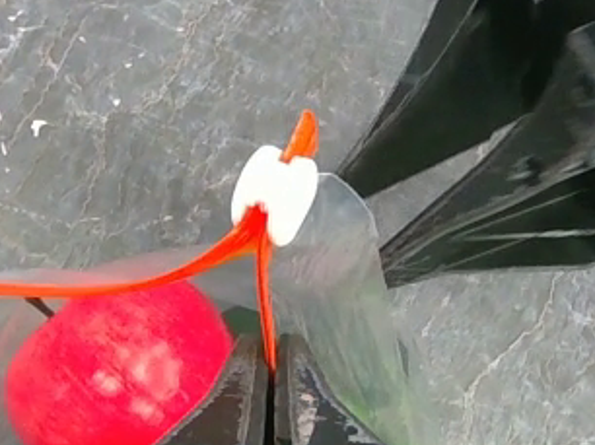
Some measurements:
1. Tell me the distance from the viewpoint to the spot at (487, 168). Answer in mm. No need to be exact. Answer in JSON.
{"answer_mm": 216}
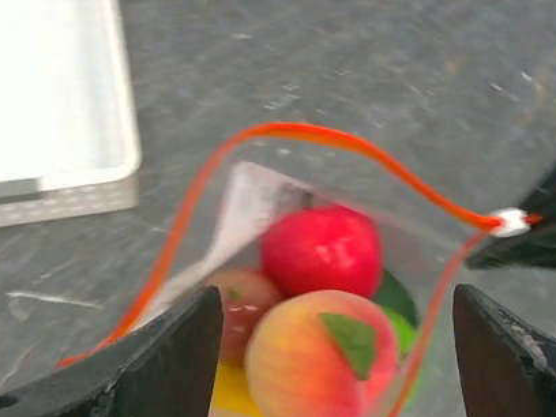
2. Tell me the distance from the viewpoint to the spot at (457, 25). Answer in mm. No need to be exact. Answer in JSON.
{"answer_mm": 614}
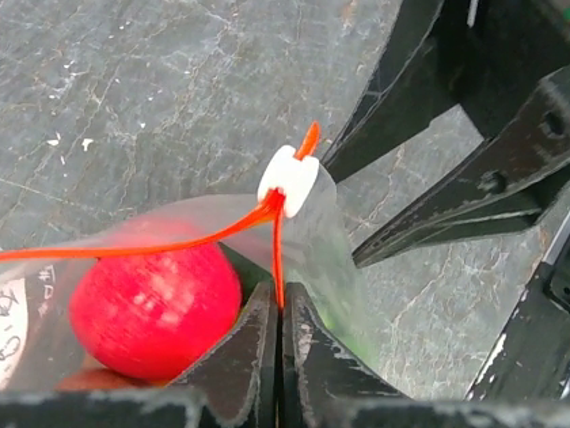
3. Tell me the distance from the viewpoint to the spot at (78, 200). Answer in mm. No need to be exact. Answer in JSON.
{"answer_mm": 400}
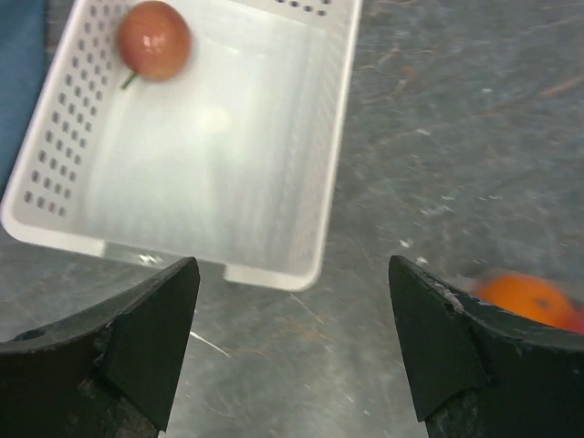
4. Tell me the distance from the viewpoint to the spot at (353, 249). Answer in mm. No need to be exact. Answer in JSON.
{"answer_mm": 351}
